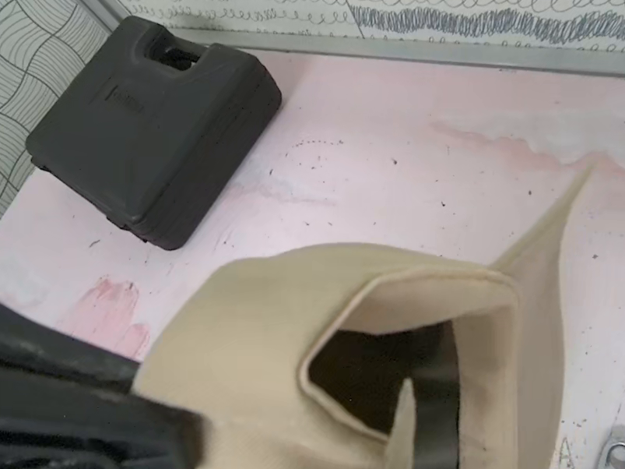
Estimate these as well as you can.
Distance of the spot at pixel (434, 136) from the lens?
44.4 cm
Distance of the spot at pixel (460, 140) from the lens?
43.0 cm
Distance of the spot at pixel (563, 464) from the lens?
30.1 cm
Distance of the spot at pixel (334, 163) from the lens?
48.3 cm
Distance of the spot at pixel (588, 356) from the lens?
31.8 cm
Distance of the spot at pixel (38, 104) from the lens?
72.6 cm
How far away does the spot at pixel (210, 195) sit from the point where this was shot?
52.0 cm
